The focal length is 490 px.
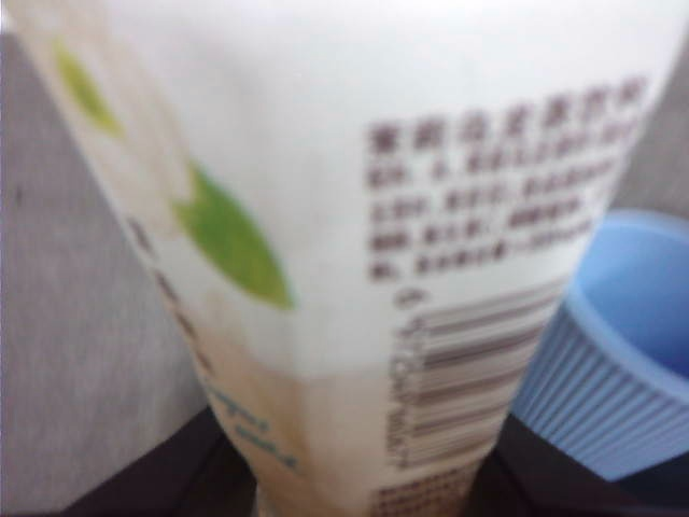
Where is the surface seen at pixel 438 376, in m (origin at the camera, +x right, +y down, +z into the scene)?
(0.011, 0.015, 0.063)

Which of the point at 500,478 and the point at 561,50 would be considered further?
the point at 500,478

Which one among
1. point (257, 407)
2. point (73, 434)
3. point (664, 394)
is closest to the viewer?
point (257, 407)

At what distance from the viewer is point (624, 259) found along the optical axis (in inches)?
8.02

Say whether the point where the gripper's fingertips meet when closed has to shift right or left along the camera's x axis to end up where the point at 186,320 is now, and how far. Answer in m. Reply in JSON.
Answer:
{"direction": "left", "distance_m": 0.023}

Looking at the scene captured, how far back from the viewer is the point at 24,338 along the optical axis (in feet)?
0.86

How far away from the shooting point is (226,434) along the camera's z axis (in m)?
0.09

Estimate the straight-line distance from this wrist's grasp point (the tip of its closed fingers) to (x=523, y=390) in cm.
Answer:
11.2

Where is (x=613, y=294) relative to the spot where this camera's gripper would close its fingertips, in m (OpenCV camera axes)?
(0.112, -0.014, 0.090)

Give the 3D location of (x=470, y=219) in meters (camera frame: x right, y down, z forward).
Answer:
(0.011, -0.004, 0.047)

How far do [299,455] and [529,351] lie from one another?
0.04 metres

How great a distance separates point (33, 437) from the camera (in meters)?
0.23

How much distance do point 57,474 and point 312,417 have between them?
0.21 m

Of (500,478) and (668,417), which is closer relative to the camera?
(500,478)

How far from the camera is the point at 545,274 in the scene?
0.06 meters

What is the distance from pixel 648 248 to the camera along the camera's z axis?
0.20 m

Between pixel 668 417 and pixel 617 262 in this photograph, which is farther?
pixel 617 262

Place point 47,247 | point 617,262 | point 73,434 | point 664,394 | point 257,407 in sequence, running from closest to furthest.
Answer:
1. point 257,407
2. point 664,394
3. point 617,262
4. point 73,434
5. point 47,247

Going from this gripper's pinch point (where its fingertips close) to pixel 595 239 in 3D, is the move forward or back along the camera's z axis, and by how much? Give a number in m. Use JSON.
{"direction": "forward", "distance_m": 0.074}

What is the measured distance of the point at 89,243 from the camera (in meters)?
0.32

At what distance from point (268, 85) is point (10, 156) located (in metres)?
0.42

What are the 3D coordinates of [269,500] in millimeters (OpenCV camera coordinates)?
(-15, 44, 89)

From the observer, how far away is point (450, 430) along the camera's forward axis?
0.07m

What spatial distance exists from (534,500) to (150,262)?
0.199 ft

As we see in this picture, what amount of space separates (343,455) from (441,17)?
5.6 centimetres

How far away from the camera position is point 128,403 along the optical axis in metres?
0.24
